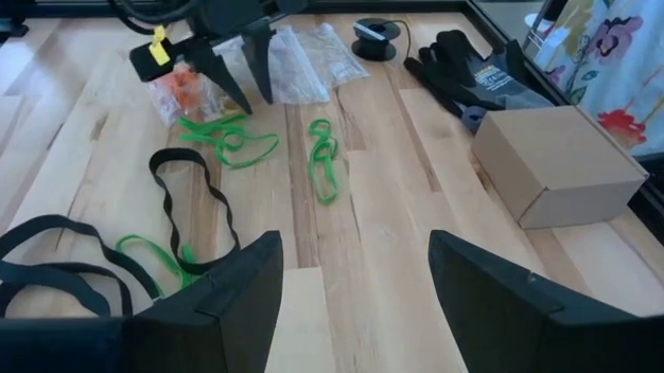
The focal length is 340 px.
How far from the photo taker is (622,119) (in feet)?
3.650

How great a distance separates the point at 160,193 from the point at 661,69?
134.8 centimetres

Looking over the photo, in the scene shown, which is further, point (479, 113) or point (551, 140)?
point (479, 113)

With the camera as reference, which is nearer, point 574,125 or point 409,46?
point 574,125

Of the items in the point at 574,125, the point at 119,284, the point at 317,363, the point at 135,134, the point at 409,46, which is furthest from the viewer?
the point at 409,46

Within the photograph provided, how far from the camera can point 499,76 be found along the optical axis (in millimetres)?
446

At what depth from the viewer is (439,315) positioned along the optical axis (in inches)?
10.46

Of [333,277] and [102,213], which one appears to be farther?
[102,213]

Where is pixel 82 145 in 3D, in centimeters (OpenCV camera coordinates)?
(-26.6, -4.4, 36.1)

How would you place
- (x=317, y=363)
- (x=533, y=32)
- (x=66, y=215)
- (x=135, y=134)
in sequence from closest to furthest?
(x=317, y=363) → (x=66, y=215) → (x=135, y=134) → (x=533, y=32)

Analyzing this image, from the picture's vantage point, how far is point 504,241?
1.024 ft

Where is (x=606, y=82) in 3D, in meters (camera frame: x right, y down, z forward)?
(0.926, -0.352, 1.161)

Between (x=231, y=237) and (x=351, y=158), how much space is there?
15.0cm

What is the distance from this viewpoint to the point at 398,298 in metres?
0.273

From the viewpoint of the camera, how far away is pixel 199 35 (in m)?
0.338

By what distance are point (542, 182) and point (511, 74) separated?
0.219 m

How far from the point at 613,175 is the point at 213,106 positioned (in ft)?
1.355

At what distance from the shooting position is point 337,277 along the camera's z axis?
0.923 ft

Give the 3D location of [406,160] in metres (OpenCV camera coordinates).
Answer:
(0.080, -0.028, 0.372)

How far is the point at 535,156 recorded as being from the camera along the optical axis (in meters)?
0.312

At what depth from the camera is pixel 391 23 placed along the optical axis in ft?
1.647

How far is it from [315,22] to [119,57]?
30.0cm
